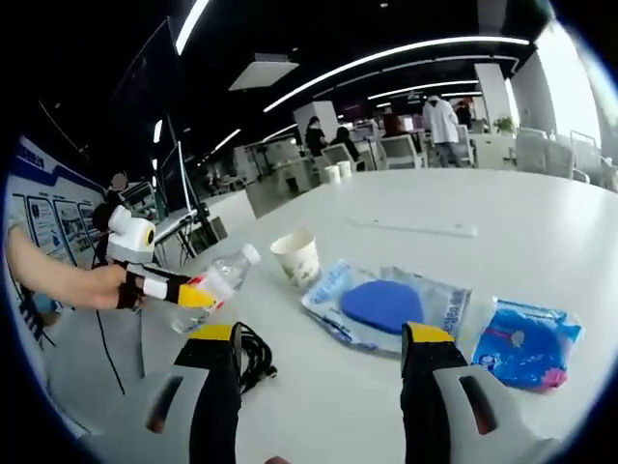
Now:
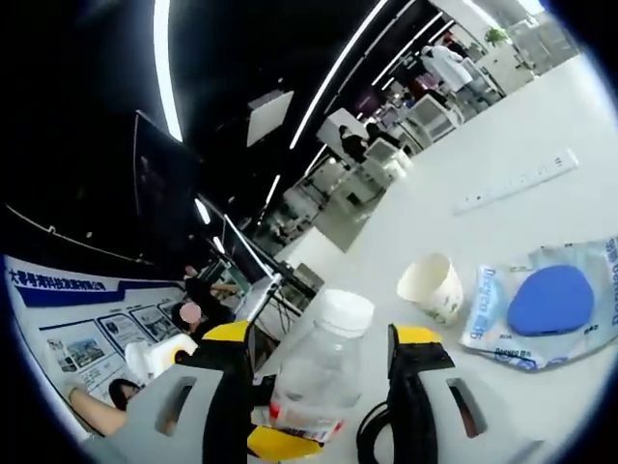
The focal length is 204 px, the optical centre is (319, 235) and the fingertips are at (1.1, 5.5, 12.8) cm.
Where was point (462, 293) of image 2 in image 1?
[316, 268]
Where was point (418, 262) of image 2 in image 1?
[294, 232]
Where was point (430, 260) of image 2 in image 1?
[300, 231]
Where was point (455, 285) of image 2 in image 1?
[311, 258]
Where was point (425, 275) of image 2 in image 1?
[293, 241]
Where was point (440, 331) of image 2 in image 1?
[291, 291]
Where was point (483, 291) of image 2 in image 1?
[332, 275]
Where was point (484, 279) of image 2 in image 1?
[337, 268]
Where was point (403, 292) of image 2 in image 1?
[274, 247]
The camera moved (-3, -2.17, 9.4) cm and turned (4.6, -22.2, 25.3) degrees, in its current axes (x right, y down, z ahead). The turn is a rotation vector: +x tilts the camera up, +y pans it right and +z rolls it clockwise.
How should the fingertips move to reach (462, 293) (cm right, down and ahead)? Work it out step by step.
In image 1: (316, 268)
Lens distortion: too large to triangulate
Estimated depth ≈ 19.4 cm
Right of the camera ≈ 17.1 cm
Down from the camera ≈ 7.0 cm
From the fingertips = (right, down, depth) − fingertips = (17.1, 7.0, 19.4) − (1.1, 5.5, 12.8) = (16.0, 1.5, 6.6) cm
Is that point where the fingertips would close? no
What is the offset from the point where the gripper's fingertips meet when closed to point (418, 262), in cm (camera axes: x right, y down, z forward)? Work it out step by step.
In image 1: (294, 232)
Lens distortion: too large to triangulate
Estimated depth ≈ 23.7 cm
Right of the camera ≈ 12.7 cm
Down from the camera ≈ 3.4 cm
From the fingertips = (right, down, depth) − fingertips = (12.7, 3.4, 23.7) − (1.1, 5.5, 12.8) = (11.6, -2.1, 10.9) cm
Is that point where the fingertips would close? no
